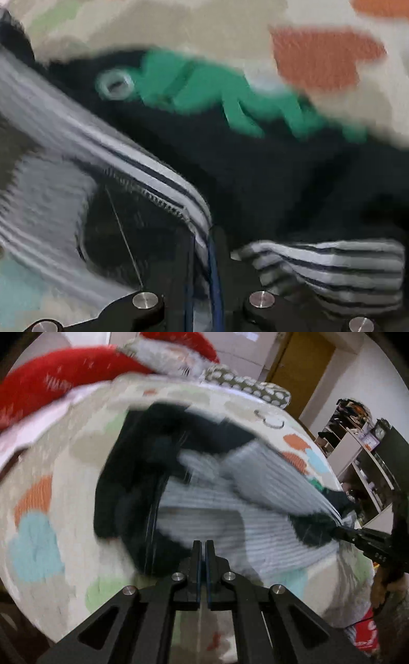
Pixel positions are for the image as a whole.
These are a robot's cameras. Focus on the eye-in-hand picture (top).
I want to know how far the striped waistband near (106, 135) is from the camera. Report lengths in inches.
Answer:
Depth: 5.5 inches.
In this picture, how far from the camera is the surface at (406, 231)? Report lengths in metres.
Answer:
The depth is 0.095 metres.
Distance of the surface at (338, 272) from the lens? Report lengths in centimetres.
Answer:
Maybe 10.0 centimetres.
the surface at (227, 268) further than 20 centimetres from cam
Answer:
no
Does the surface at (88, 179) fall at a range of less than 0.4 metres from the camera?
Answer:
yes
